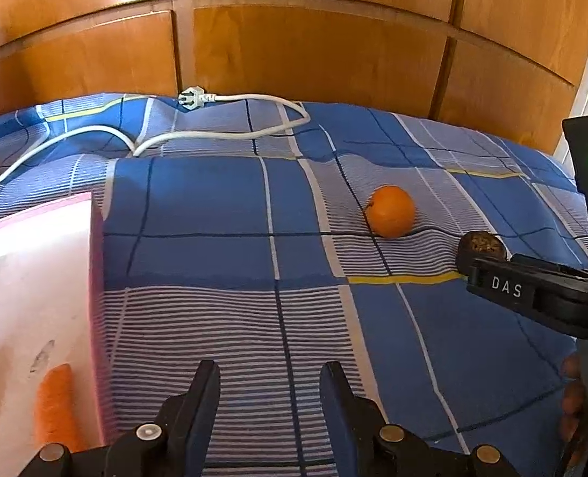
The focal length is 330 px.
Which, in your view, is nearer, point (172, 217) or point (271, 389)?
point (271, 389)

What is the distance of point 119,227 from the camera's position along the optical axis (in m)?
0.223

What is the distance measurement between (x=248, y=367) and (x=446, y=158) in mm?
347

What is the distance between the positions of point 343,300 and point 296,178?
0.126 metres

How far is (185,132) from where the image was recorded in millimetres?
272

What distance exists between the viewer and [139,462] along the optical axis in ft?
0.180

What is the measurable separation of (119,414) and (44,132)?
0.420 meters

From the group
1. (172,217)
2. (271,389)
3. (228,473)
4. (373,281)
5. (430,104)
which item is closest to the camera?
(228,473)

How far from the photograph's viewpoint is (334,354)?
6.59 inches

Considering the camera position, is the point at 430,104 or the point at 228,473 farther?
the point at 430,104

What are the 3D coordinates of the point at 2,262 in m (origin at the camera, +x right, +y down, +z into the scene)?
(-0.220, 0.009, 0.178)

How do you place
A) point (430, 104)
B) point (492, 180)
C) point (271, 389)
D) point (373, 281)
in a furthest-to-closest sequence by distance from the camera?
point (430, 104)
point (492, 180)
point (373, 281)
point (271, 389)

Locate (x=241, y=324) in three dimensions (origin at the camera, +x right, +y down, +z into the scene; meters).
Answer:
(-0.029, 0.047, 0.175)

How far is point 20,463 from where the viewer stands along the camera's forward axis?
3.45 inches

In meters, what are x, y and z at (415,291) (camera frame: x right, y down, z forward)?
(0.081, 0.033, 0.209)

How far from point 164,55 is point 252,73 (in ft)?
0.398

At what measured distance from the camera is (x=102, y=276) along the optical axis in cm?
18.3

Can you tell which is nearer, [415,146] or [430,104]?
[415,146]

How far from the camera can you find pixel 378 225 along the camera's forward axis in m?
0.239

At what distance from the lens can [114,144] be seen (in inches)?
12.81

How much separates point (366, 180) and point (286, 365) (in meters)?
0.197

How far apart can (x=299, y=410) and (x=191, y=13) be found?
44.5 centimetres

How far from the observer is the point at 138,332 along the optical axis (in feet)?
0.533
